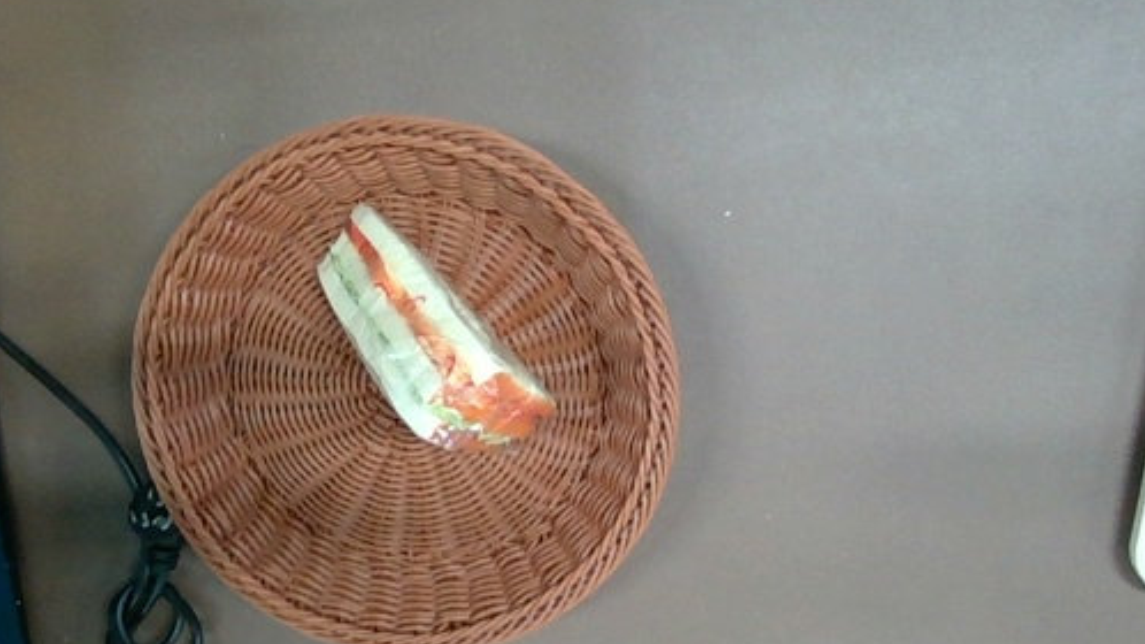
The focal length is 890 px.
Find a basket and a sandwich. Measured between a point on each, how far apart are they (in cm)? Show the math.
Basket: pixel (247, 527), depth ~ 51.7 cm
Sandwich: pixel (433, 330), depth ~ 41.4 cm
Offset in the image plane ~ 15.8 cm
Depth offset = 51.7 - 41.4 = 10.3 cm
Total distance = sqrt(offset in the image plane**2 + depth offset**2) = sqrt(15.8**2 + 10.3**2) = 18.9 cm
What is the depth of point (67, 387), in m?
0.54
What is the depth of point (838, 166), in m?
0.49
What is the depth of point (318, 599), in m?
0.52
